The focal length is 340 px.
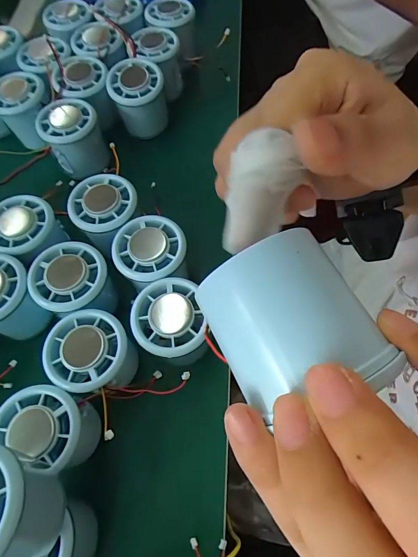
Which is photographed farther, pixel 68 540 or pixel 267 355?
pixel 68 540

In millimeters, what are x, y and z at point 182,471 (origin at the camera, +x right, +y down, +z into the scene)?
(-20, 143, 252)

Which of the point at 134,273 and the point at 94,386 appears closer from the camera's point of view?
the point at 94,386

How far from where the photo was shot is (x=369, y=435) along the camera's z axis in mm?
74

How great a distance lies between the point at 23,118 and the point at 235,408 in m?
0.378

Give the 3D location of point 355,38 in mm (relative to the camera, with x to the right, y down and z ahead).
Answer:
(251, -410, 582)

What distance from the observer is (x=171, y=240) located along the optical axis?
26.9 cm

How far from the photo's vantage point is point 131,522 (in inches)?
9.35

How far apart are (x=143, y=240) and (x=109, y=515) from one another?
200 mm

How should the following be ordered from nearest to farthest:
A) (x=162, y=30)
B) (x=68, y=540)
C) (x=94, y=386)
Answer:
1. (x=68, y=540)
2. (x=94, y=386)
3. (x=162, y=30)

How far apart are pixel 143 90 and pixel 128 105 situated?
21 mm

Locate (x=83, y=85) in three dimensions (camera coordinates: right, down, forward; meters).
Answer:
(-0.130, -0.200, 0.352)

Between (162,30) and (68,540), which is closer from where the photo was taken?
(68,540)

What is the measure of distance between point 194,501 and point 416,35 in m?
0.774

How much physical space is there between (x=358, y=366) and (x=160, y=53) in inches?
15.46

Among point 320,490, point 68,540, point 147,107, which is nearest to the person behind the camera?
point 320,490

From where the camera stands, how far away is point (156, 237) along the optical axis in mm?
266

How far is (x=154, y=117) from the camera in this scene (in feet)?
1.198

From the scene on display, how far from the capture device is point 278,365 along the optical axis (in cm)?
10.4

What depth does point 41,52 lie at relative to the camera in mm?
373

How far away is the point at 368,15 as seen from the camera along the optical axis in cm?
57.4

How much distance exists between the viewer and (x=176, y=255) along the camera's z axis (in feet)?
0.859

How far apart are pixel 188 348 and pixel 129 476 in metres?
0.110
